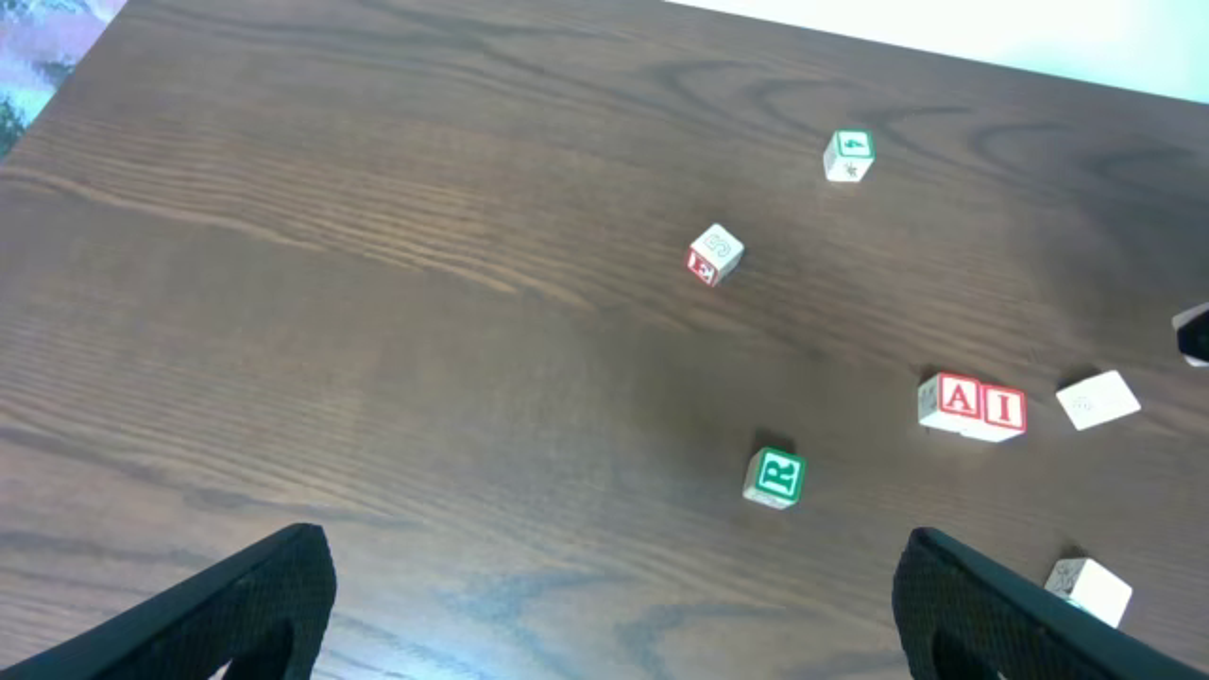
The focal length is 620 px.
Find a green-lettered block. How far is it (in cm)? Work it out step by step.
Pixel: (775, 480)
Edges: (749, 471), (802, 486)
Apparent span = √((802 - 749)² + (486 - 471)²) = 55 px
True span ≈ 3.4 cm
Distance = focal length · true span / apparent span = 620 · 3.4 / 55 = 38.3 cm
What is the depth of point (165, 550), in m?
0.40
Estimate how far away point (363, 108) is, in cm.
54.2
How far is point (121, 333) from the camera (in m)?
0.45
